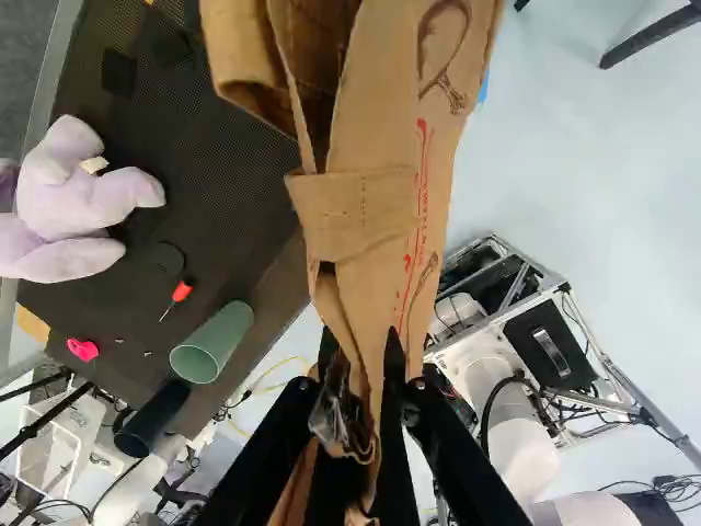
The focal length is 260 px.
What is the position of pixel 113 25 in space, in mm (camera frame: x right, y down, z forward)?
(-414, -417, 411)

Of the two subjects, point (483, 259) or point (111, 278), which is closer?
point (111, 278)

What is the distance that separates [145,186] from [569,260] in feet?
4.661

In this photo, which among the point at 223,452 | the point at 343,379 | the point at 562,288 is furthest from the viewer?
the point at 223,452

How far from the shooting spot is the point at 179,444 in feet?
3.359

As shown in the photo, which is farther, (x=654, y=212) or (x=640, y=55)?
(x=654, y=212)

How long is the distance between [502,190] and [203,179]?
1023 mm

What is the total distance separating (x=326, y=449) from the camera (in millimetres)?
96

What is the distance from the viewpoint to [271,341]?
63.9 cm

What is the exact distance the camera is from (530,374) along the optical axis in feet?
2.319

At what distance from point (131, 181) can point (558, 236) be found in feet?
4.458

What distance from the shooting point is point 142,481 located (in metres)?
0.872

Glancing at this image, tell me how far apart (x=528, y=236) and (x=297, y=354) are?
1.268m

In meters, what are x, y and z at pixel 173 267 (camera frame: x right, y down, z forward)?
(-0.412, -0.016, 0.574)

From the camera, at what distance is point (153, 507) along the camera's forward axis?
2.067 metres

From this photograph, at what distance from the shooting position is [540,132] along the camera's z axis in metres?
0.942

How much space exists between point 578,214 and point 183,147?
131.5 cm

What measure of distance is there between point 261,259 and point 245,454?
19.65 inches

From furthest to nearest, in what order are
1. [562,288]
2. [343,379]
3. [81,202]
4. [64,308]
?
1. [64,308]
2. [562,288]
3. [81,202]
4. [343,379]

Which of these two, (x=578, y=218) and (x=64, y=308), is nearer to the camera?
(x=64, y=308)

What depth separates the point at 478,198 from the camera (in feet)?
3.455

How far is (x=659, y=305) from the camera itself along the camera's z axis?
1120mm

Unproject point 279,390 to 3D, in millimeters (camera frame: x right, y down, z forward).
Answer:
(-490, 700, 1585)
